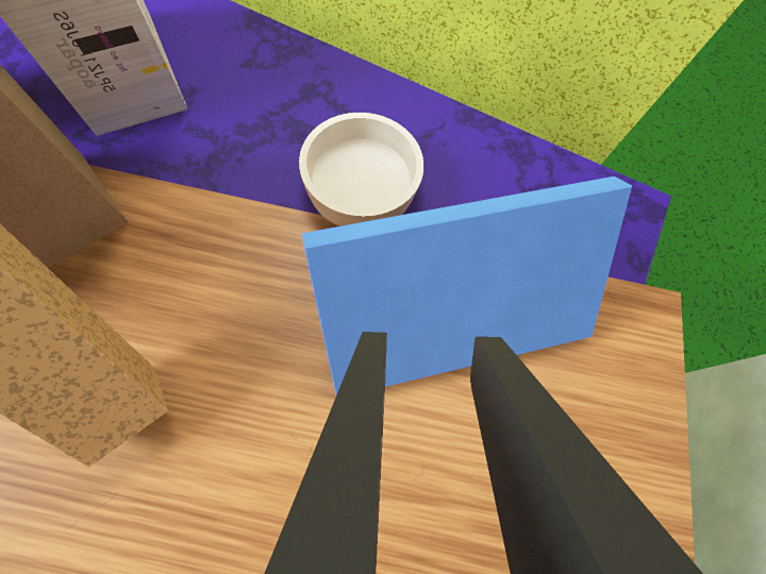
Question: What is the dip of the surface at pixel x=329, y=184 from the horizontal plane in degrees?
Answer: 0 deg

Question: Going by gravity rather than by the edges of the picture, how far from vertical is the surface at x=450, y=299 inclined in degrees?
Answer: 35 deg

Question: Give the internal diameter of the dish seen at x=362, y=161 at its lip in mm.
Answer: 70 millimeters

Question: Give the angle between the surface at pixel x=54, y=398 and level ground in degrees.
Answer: 56 deg

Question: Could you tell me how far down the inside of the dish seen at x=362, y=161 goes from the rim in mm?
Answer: 18 millimeters

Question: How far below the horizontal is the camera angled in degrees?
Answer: 69 deg

